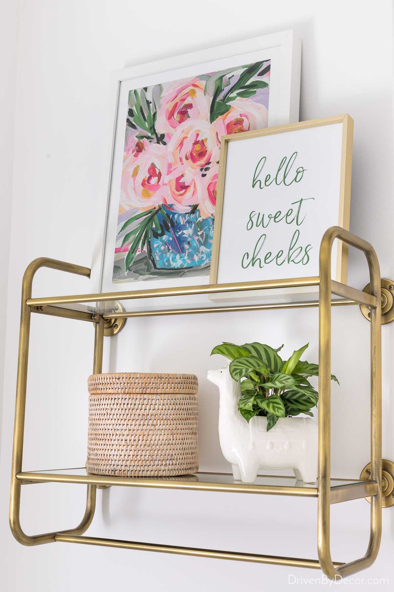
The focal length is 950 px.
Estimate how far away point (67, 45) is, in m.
1.96
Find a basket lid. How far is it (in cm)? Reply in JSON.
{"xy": [142, 383], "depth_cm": 152.4}
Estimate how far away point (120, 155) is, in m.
1.77
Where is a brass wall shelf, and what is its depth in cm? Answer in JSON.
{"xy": [216, 481], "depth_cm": 146.1}
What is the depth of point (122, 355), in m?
1.77
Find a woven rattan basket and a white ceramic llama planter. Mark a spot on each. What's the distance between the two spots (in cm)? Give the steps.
Woven rattan basket: pixel (143, 424), depth ≈ 151.7 cm
White ceramic llama planter: pixel (261, 441), depth ≈ 143.0 cm
Offset across the image ≈ 18.5 cm
Depth offset = 151.7 − 143.0 = 8.7 cm
Straight-line distance = √(offset across the image² + depth offset²) = √(18.5² + 8.7²) = 20.4 cm
